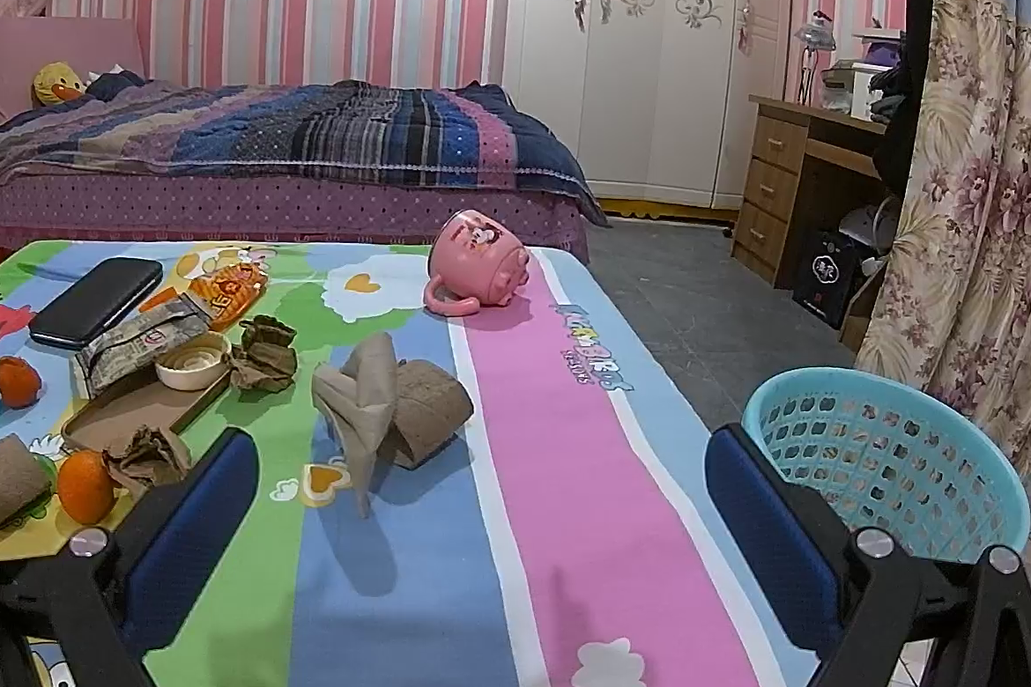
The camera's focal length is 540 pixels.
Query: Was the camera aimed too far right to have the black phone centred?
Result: Yes
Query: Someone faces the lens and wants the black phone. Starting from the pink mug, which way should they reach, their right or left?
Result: Right
